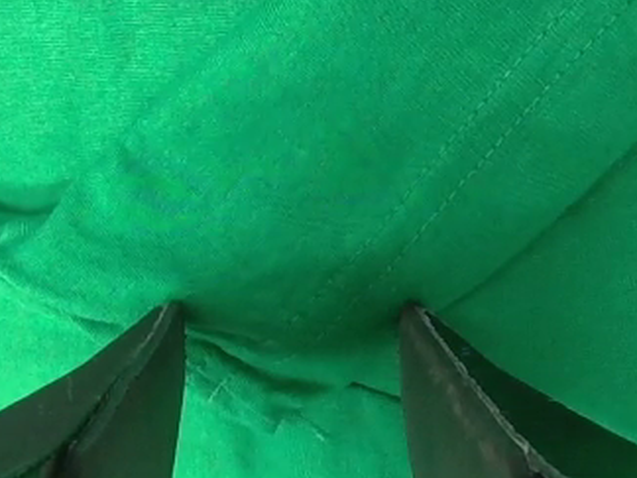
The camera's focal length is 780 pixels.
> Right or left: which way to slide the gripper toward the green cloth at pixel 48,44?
Pretty sure it's left.
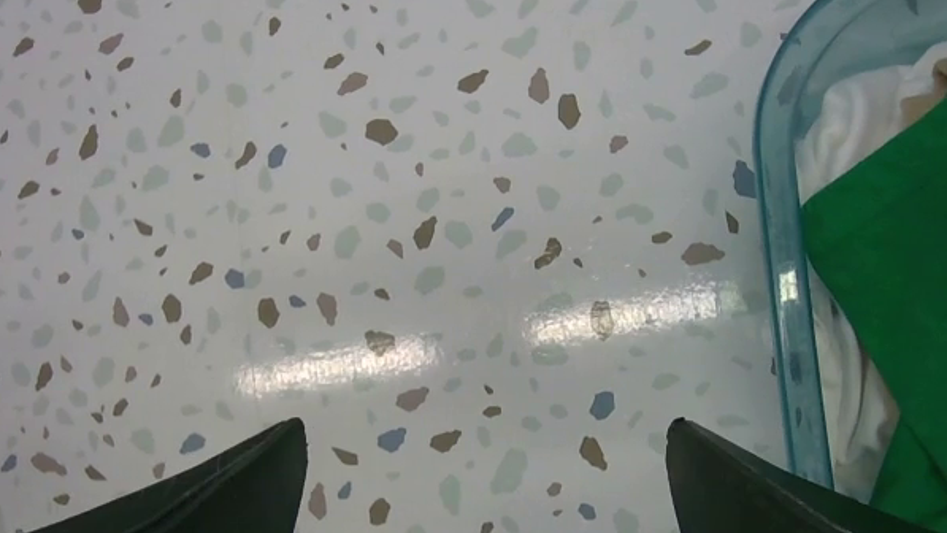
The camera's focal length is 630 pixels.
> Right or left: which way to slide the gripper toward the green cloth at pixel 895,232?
Pretty sure it's right.
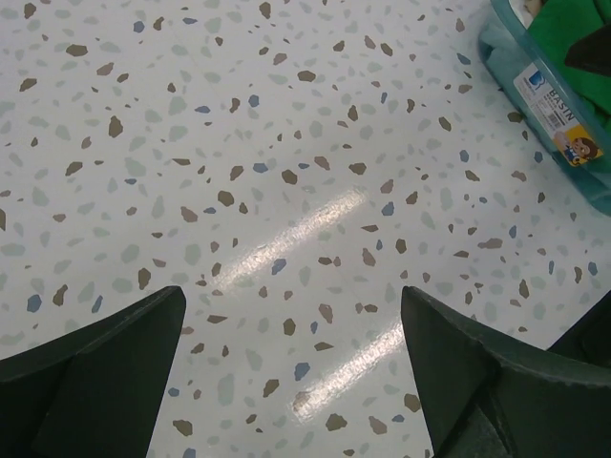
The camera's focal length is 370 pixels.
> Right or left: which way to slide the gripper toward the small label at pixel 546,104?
Pretty sure it's right.
